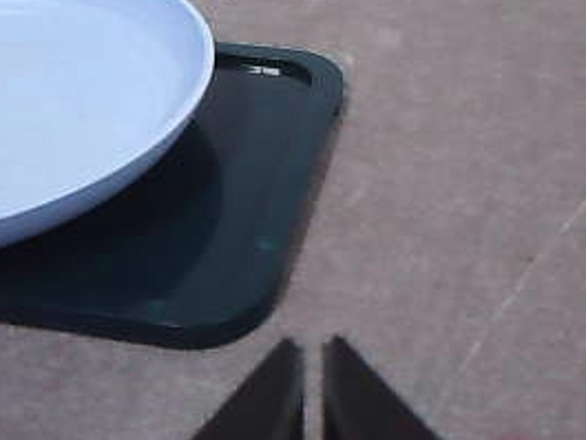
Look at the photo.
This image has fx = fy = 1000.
Q: Please tell me the depth of the surface at (166, 69) as seen from the camera.
A: approx. 371 millimetres
Q: What is the distance between the surface at (1, 135) and the surface at (166, 69), measured point to point?
A: approx. 64 millimetres
Q: What's the camera depth reading for the surface at (458, 286)?
A: approx. 309 millimetres
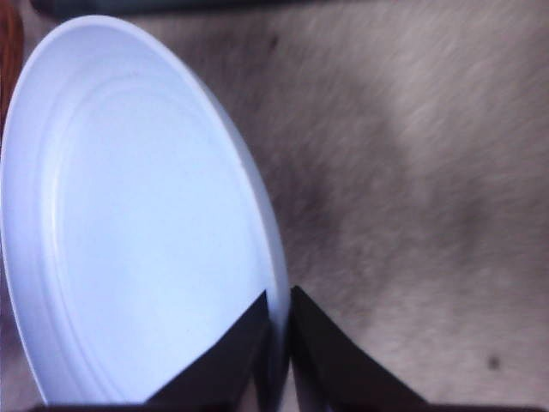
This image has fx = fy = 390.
Q: Please tell me the depth of the surface at (430, 114) as seen from the camera.
A: approx. 156 millimetres
Q: What is the distance between the surface at (281, 160) and the surface at (90, 257), measured point to point?
A: approx. 116 millimetres
Q: What's the camera depth reading for the surface at (207, 236)?
A: approx. 146 millimetres
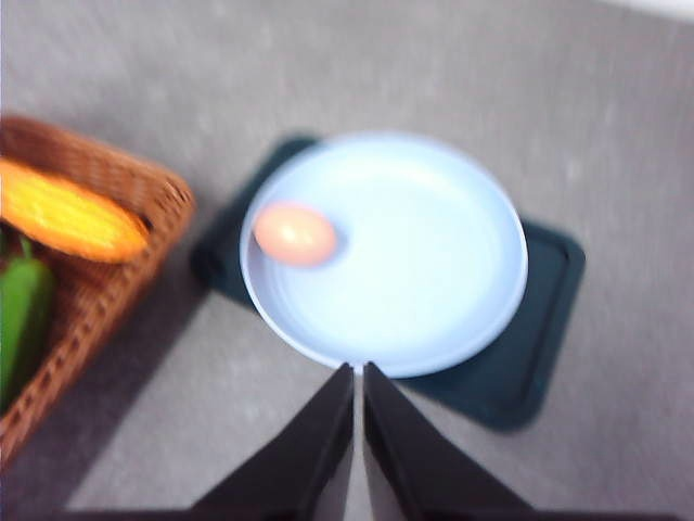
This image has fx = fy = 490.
Q: Please tell me the depth of the surface at (440, 300) as seen from the camera.
A: approx. 347 millimetres
Q: What is the distance between the surface at (316, 32) and the surface at (267, 274), measured point to point?
A: approx. 316 millimetres
Q: What's the camera depth reading for the surface at (323, 477)?
A: approx. 75 millimetres
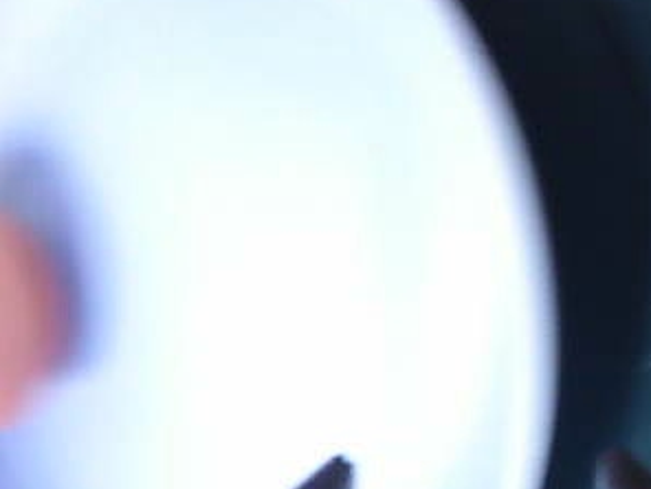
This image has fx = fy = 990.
Q: Please tell me the depth of the surface at (135, 258) as seen from the camera.
A: approx. 242 millimetres
Q: What is the distance between the surface at (480, 38) and the surface at (588, 190), measured point to point?
A: approx. 36 millimetres
Q: What's the camera depth reading for the surface at (403, 401)?
A: approx. 199 millimetres
